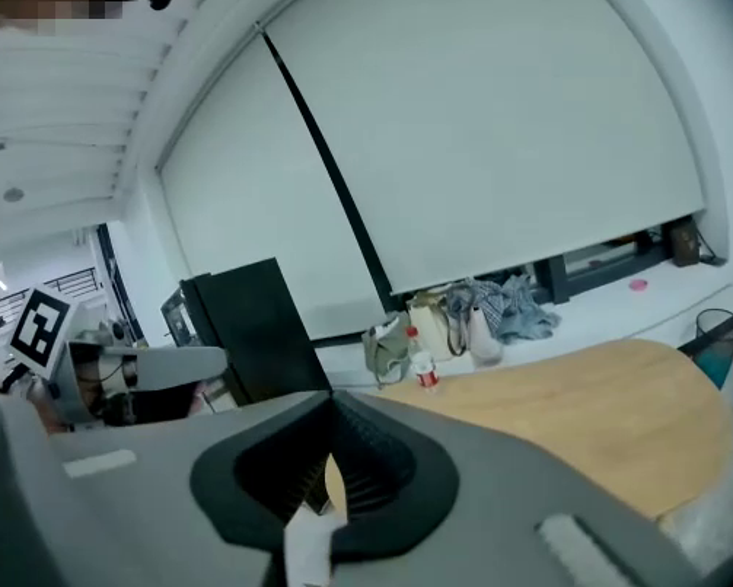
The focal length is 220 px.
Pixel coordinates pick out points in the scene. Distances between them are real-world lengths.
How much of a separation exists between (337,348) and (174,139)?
7.326ft

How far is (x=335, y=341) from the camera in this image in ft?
4.921

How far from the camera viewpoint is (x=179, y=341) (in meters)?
0.637

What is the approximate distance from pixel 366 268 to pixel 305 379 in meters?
0.607

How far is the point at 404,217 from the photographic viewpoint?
39.25 inches

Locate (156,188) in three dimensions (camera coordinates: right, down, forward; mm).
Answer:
(-1970, -987, 1375)

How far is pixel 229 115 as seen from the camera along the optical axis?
0.990m

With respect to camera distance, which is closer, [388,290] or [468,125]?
[468,125]

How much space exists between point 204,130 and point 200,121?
11.0cm

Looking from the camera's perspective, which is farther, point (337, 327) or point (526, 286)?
point (337, 327)

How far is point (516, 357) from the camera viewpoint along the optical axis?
0.762 meters

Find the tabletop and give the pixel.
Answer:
[592,415]

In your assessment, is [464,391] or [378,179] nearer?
[464,391]

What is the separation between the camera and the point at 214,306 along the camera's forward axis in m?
0.547

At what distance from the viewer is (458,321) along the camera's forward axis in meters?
0.875

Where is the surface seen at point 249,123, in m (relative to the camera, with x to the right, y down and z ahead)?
(-0.676, -1.031, 0.978)

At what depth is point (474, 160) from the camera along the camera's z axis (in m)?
0.792

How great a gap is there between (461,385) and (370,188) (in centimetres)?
90.6
